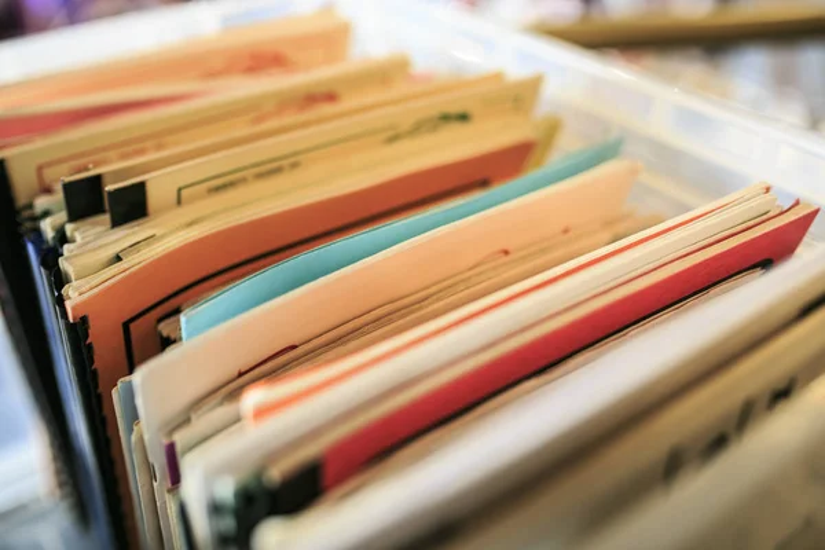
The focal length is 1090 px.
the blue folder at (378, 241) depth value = 42 cm
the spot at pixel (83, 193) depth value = 44 cm
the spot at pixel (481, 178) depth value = 53 cm
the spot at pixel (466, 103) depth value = 51 cm
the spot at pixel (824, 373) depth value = 41 cm
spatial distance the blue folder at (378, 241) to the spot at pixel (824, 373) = 17 cm
